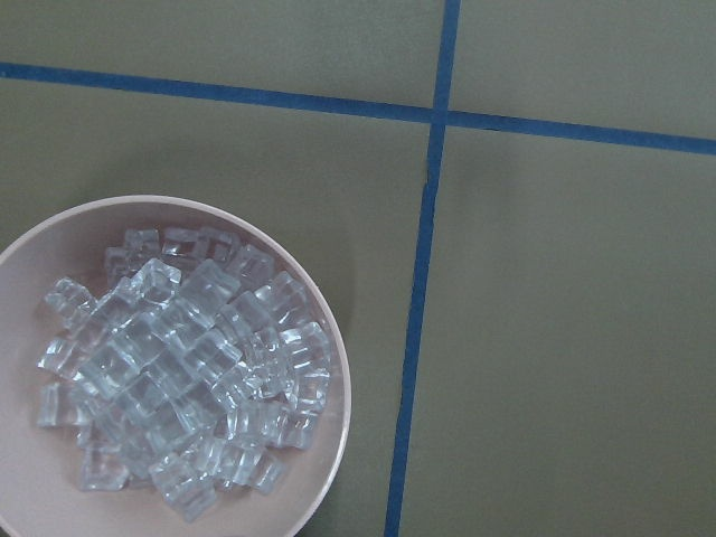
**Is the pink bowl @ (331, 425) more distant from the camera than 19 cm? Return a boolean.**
True

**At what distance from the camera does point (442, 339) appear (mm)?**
~357 mm

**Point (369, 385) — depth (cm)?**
~35.8 cm

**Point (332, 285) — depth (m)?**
~0.354 m

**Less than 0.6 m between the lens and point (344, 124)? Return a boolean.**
True

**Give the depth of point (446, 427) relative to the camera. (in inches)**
~14.2 in

